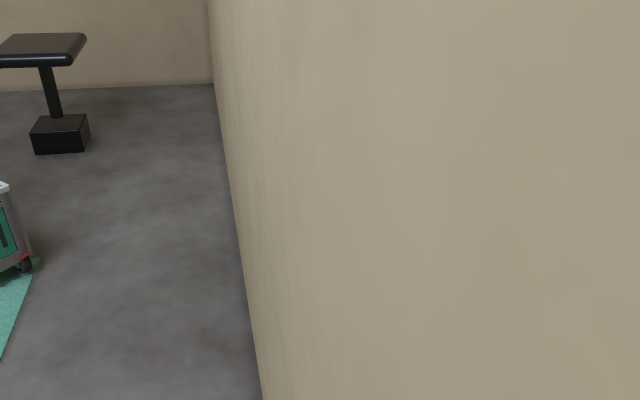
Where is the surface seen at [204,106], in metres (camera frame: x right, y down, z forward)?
(-0.690, -0.559, 2.998)

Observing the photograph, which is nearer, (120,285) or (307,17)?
(307,17)

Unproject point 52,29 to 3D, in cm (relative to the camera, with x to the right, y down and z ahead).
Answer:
(-159.6, -101.7, 299.2)

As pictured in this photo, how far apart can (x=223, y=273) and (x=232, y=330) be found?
0.872 ft

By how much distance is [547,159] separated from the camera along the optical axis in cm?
12.0

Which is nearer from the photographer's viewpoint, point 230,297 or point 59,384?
point 59,384

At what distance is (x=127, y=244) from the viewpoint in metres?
1.807

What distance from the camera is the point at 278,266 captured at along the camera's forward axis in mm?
680

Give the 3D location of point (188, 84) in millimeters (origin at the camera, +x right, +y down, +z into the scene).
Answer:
(-873, -767, 3332)

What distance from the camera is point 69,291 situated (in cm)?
158.7

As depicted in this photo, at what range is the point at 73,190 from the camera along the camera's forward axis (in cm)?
211.8

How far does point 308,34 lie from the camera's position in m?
0.365

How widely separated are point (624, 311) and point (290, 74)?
0.388 metres

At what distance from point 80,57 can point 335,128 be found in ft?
10.744

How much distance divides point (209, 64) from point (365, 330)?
3255mm

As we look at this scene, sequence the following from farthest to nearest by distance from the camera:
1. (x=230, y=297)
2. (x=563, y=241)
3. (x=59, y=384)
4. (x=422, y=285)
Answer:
(x=230, y=297)
(x=59, y=384)
(x=422, y=285)
(x=563, y=241)

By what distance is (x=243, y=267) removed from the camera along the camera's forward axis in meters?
1.644

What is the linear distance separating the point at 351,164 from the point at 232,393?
3.763 feet

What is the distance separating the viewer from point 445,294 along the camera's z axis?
0.181m

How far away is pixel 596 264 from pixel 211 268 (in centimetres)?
166.9

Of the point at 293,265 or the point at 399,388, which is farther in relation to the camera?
the point at 293,265

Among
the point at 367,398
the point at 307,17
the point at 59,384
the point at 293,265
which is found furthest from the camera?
the point at 59,384

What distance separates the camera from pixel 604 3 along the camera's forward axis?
99mm
